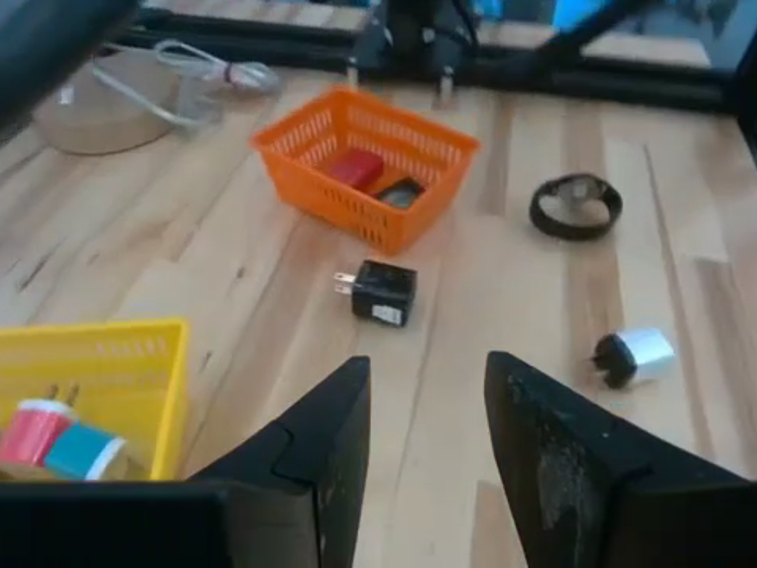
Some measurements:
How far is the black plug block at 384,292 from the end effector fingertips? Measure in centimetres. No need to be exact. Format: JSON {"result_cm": 23}
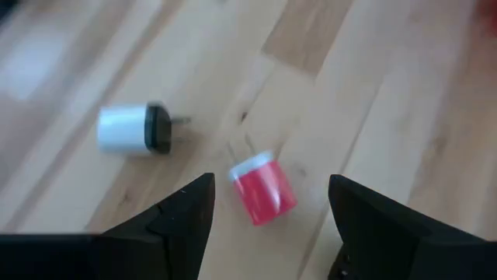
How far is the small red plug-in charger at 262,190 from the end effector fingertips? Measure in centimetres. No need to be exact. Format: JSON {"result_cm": 3}
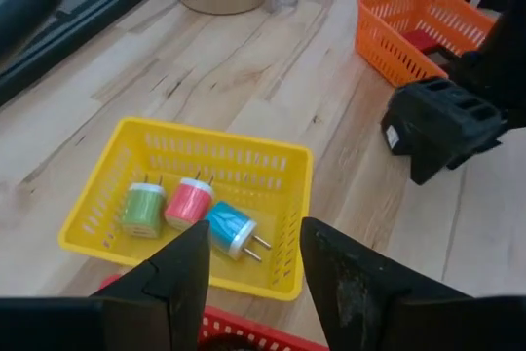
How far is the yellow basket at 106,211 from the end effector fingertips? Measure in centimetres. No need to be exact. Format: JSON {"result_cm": 16}
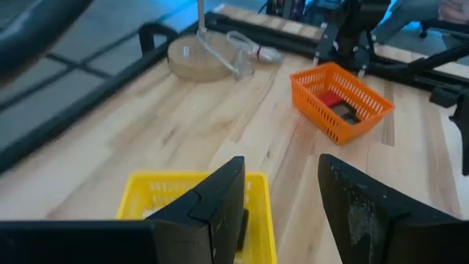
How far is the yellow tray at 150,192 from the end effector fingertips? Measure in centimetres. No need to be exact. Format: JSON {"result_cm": 26}
